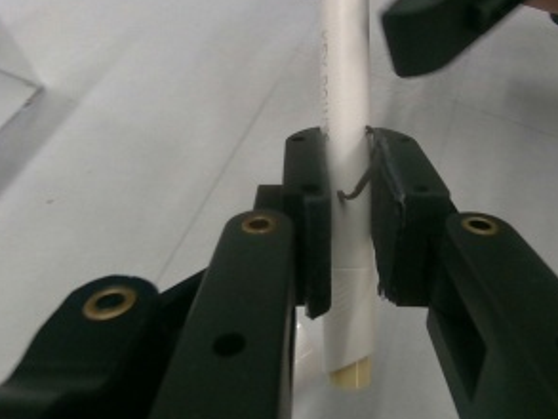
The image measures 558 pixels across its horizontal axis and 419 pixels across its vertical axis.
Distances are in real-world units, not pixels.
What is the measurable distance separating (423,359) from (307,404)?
46 mm

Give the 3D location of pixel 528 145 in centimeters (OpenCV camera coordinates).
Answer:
(12.8, -3.3, 19.9)

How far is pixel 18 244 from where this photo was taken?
6.85 inches

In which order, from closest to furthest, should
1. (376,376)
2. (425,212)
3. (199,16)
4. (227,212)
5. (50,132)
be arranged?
(425,212) → (376,376) → (227,212) → (50,132) → (199,16)

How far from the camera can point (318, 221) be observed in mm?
81

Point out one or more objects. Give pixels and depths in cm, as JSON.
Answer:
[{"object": "white tube", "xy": [347, 119], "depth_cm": 9.4}]

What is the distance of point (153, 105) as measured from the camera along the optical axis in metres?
0.211

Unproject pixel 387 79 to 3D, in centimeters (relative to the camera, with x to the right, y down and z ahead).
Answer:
(6.0, -7.2, 22.1)

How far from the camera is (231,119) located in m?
0.207

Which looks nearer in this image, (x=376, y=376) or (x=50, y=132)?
(x=376, y=376)

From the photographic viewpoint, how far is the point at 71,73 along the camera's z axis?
0.726 ft

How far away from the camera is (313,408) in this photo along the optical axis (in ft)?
0.469

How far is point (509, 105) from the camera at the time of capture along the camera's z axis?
0.213m

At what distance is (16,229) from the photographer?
0.178 metres

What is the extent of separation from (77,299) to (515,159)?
201 mm

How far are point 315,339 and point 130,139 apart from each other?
125 millimetres

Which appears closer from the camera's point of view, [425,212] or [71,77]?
[425,212]

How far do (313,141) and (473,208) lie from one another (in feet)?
0.382
